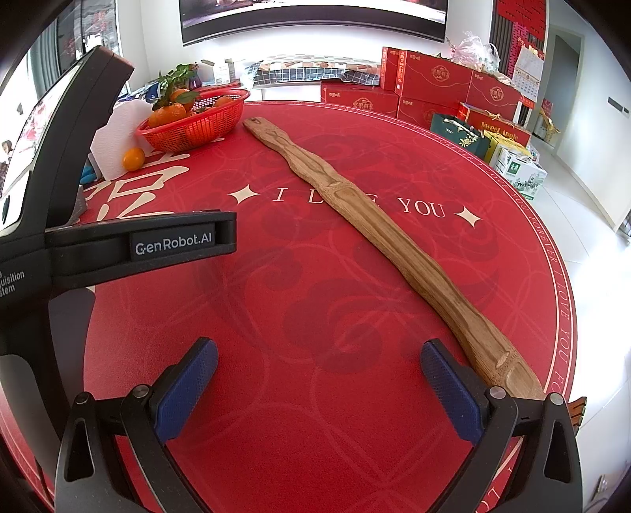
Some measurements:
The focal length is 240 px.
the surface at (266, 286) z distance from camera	134 mm
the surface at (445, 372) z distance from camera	81 mm
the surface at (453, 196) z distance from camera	191 mm
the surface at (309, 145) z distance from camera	241 mm
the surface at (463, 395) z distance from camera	65 mm
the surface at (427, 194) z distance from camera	189 mm
